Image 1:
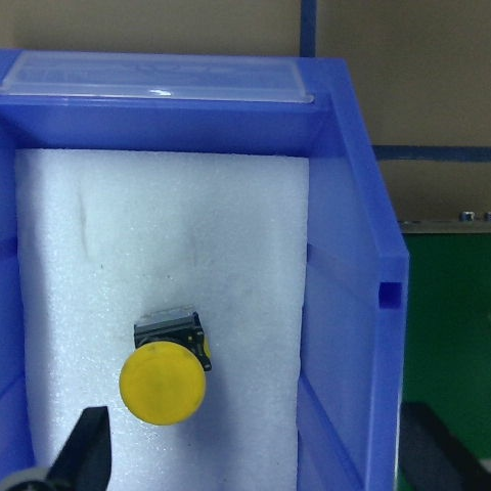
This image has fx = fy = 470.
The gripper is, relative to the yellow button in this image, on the right.
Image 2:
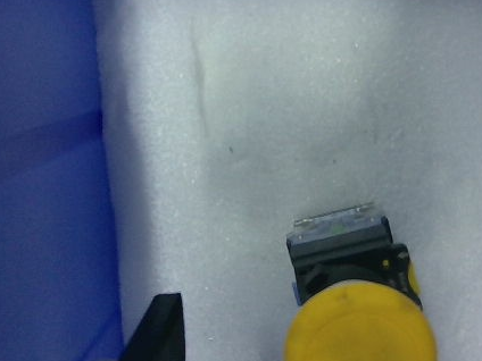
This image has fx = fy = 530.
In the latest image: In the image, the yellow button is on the right.
